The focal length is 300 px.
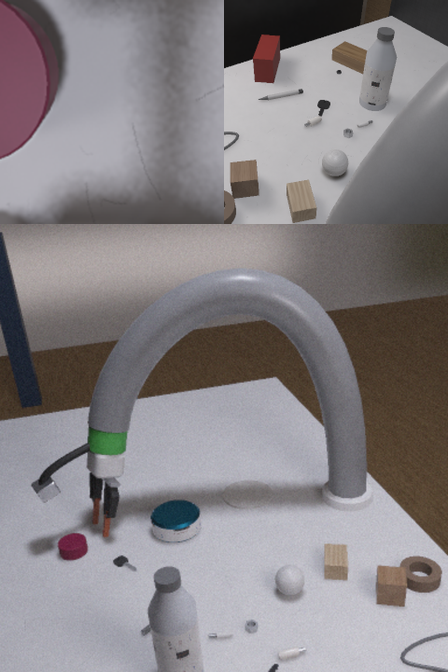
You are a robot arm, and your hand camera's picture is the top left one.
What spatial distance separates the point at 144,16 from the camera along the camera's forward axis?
3.82 inches

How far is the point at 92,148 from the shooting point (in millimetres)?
104

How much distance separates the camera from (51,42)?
3.79 inches

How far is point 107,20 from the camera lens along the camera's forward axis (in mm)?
96
